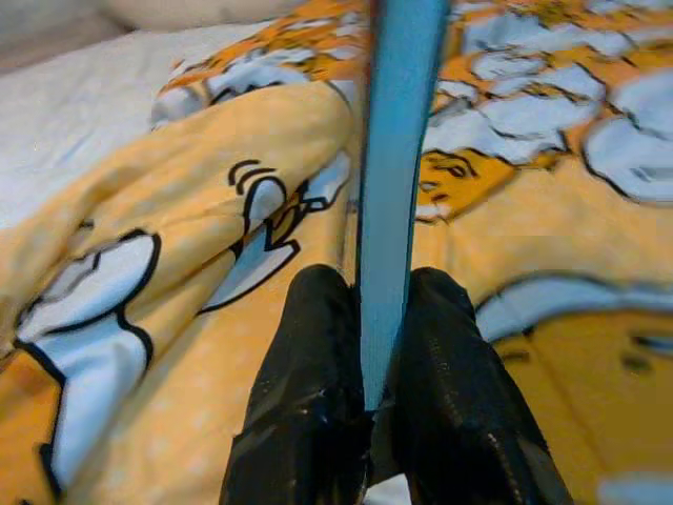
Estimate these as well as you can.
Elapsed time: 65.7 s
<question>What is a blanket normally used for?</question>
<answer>Keeping warm in bed</answer>
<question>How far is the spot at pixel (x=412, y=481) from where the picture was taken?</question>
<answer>Approx. 6.7 centimetres</answer>
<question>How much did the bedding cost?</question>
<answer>I can't tell the bedding's price from the photo.</answer>
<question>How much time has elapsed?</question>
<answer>The elapsed time is 65.7 s.</answer>
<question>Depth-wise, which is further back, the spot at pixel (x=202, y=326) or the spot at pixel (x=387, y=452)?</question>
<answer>The spot at pixel (x=202, y=326)</answer>
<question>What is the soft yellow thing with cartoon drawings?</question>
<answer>It is a blanket or similar bedding with a cartoon print.</answer>
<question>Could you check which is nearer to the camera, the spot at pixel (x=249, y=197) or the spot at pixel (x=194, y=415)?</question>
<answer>The spot at pixel (x=194, y=415)</answer>
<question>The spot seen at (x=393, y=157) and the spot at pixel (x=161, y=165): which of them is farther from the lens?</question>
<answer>The spot at pixel (x=161, y=165)</answer>
